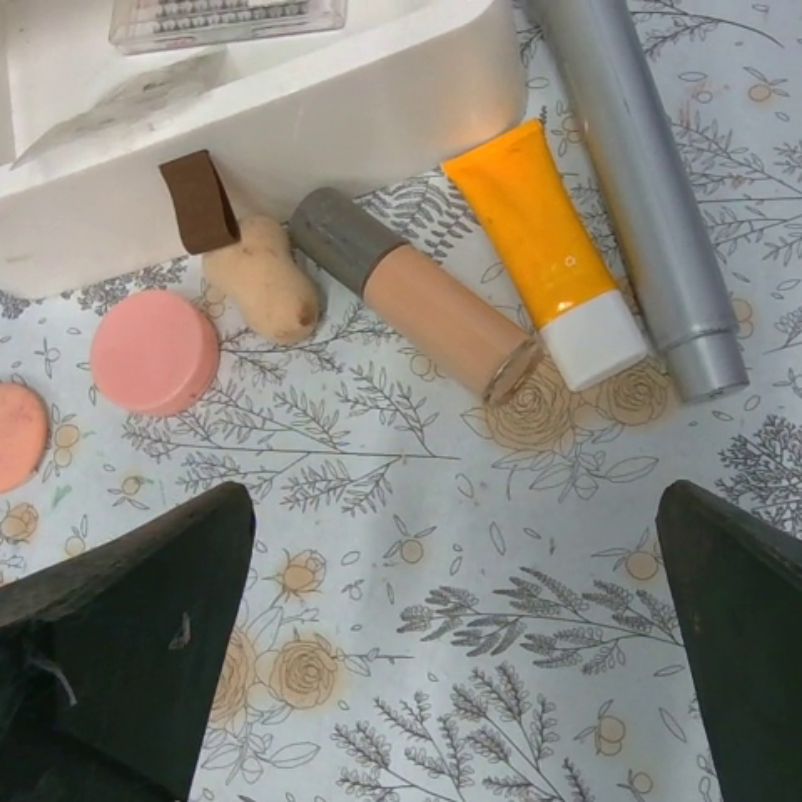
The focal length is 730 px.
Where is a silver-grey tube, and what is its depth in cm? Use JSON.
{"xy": [590, 34], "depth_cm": 28.3}
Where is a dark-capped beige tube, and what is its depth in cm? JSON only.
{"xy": [468, 338], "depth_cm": 27.5}
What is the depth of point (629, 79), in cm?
27.7
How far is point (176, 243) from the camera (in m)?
0.328
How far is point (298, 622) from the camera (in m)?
0.292
